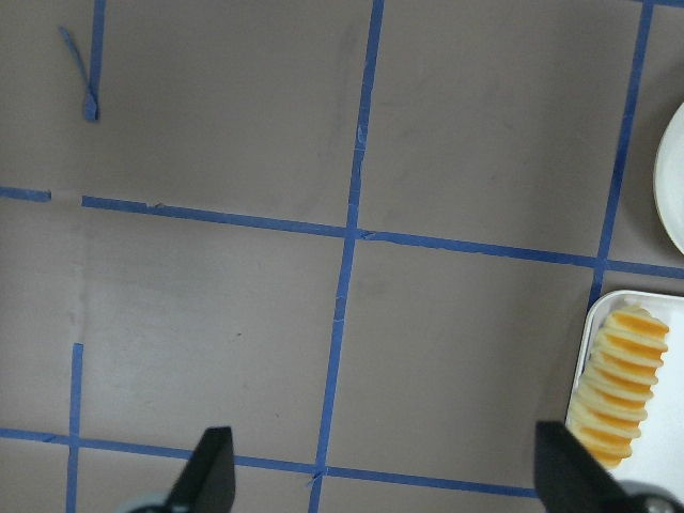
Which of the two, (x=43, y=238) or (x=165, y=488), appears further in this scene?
(x=165, y=488)

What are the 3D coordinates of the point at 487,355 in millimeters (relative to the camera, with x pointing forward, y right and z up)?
(478, 135, -99)

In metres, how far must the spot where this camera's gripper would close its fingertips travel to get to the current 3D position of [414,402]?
0.340

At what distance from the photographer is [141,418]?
0.486 meters

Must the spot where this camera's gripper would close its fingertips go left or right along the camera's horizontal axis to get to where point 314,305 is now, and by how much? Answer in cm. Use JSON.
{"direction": "left", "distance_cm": 4.3}

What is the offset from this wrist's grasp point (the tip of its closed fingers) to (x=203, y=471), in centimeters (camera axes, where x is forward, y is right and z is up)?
(-4.0, -4.6, 0.7)

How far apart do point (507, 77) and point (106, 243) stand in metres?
0.397

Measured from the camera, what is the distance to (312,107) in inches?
17.49

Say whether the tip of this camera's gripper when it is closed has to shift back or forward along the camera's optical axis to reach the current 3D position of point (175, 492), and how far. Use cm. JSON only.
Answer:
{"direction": "back", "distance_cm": 4.8}

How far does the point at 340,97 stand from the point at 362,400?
28.7 centimetres

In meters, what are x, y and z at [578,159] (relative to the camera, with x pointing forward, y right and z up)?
(0.452, 0.211, 0.086)

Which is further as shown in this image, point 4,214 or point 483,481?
point 483,481

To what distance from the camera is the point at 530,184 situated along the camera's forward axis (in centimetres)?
45.5

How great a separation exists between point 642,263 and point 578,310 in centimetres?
7.4

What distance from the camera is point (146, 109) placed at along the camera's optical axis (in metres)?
0.444

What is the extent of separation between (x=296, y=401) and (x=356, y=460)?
0.085m

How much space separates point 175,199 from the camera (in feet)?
1.494

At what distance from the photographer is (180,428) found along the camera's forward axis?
19.18 inches

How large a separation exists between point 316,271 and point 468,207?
0.503ft

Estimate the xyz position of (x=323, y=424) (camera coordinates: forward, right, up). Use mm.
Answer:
(487, -25, -169)

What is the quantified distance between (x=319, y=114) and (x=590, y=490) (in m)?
0.387

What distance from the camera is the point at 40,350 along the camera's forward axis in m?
0.475

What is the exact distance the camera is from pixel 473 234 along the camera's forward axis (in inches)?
18.16

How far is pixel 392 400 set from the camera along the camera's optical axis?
1.587 ft
